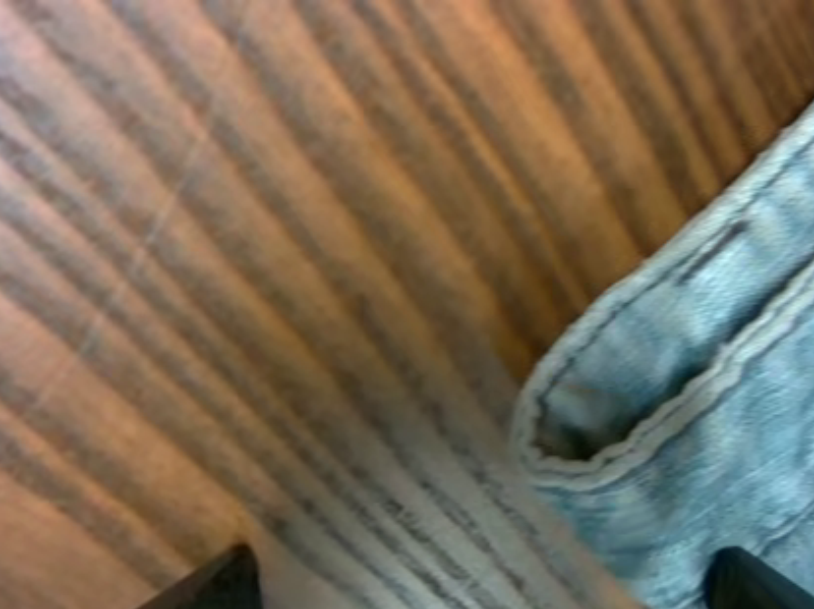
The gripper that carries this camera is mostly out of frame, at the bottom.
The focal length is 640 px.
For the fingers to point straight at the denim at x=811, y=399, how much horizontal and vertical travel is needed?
Right 4.5 cm, then up 2.9 cm.

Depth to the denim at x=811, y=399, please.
Approximately 8.7 cm.

